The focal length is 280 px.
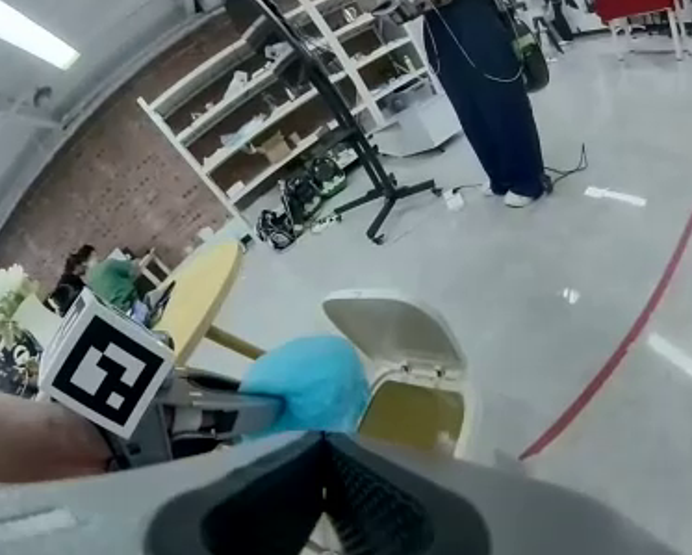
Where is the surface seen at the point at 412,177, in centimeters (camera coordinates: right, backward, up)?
(54.3, -221.0, 81.0)

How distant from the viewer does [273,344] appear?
1.537 m

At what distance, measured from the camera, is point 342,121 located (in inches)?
68.97

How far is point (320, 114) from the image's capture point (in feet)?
10.798

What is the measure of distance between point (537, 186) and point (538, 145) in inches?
7.51

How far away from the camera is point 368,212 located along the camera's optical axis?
6.957ft

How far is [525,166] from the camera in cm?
116.0

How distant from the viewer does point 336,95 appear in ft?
4.845

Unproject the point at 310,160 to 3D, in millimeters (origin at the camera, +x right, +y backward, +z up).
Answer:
(-405, -3217, 1396)

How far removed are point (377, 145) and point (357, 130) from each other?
1.615 m

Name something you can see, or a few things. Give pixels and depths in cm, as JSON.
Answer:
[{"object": "open bin", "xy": [425, 407], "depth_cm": 48.2}, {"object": "blue wad", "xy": [307, 385], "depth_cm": 24.1}]

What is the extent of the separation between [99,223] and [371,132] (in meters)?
3.420

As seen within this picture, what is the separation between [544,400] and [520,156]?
1.031m

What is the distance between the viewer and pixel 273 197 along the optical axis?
3.394 metres

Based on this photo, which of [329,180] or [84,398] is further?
[329,180]

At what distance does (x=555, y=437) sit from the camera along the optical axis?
22.12 inches

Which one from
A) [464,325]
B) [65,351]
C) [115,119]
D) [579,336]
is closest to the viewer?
[65,351]

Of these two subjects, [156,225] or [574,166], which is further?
[156,225]
